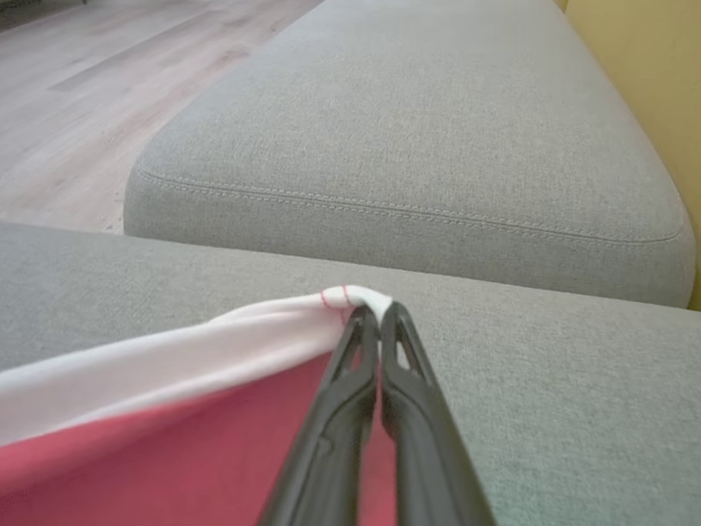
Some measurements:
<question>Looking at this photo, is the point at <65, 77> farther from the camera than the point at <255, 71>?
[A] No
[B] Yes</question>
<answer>B</answer>
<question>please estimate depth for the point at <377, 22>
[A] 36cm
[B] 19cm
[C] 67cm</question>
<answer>C</answer>
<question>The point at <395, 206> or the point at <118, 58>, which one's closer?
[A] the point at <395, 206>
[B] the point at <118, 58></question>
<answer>A</answer>
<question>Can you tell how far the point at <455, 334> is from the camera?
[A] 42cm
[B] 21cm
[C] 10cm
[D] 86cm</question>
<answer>B</answer>
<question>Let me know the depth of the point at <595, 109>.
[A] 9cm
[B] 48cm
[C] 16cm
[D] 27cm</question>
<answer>B</answer>
